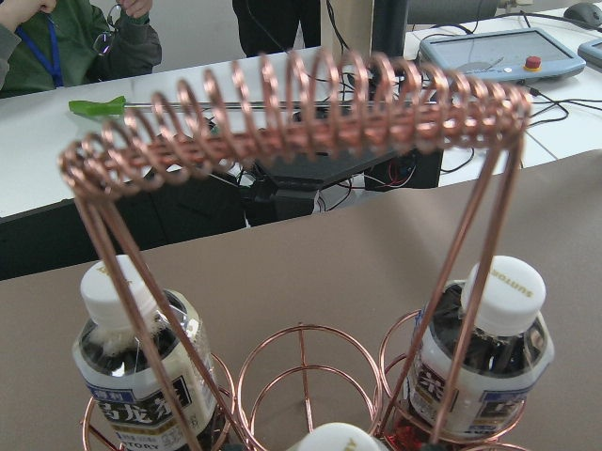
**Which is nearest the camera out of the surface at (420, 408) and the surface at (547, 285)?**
The surface at (420, 408) sits closer.

